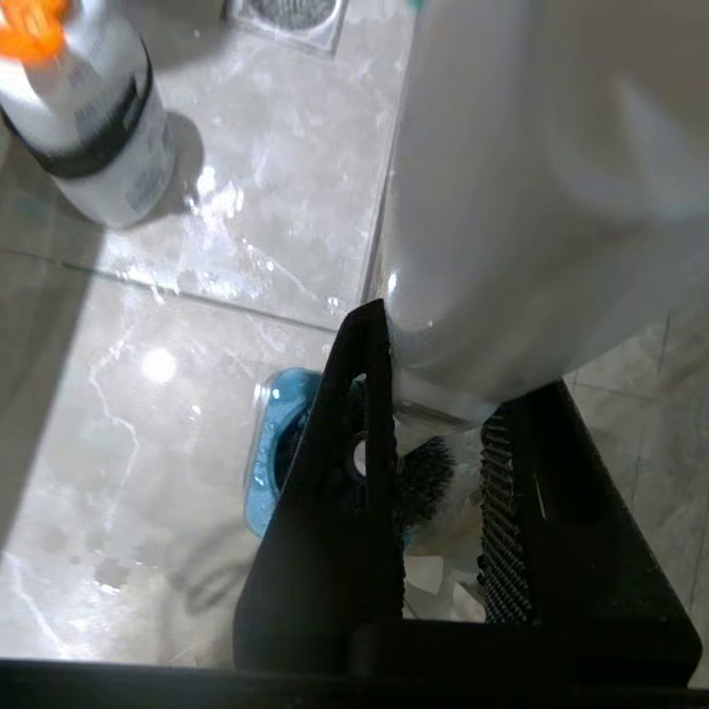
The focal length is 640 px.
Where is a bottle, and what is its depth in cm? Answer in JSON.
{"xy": [65, 60], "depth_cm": 27.9}
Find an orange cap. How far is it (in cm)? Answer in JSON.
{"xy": [26, 37], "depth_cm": 26.5}
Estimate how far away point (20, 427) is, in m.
0.51
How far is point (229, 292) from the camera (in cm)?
54.3
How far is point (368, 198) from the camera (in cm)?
56.9
